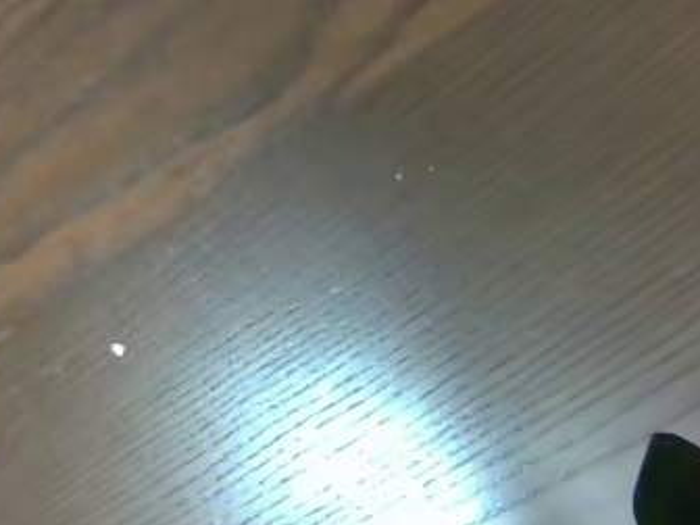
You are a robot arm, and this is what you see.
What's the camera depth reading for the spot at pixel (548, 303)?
About 24 cm.
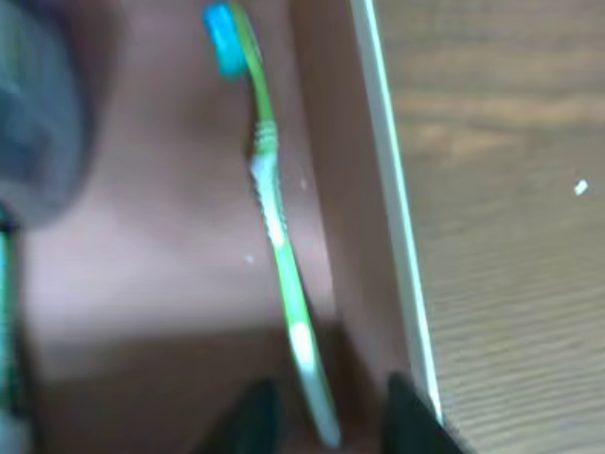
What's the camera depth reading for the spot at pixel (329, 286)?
About 22 cm.
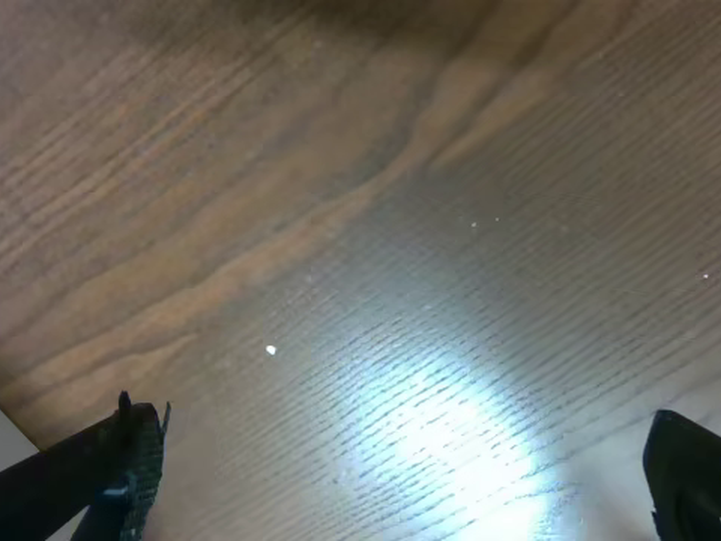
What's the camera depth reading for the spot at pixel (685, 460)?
About 8 cm.
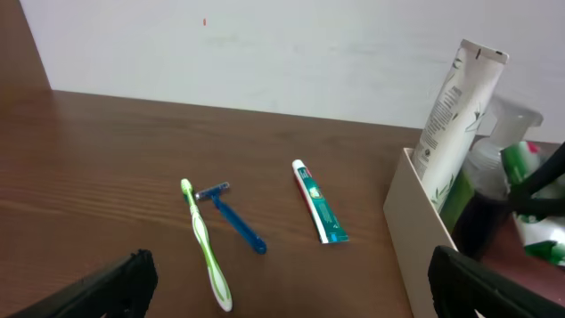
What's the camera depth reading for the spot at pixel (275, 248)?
About 31 cm.
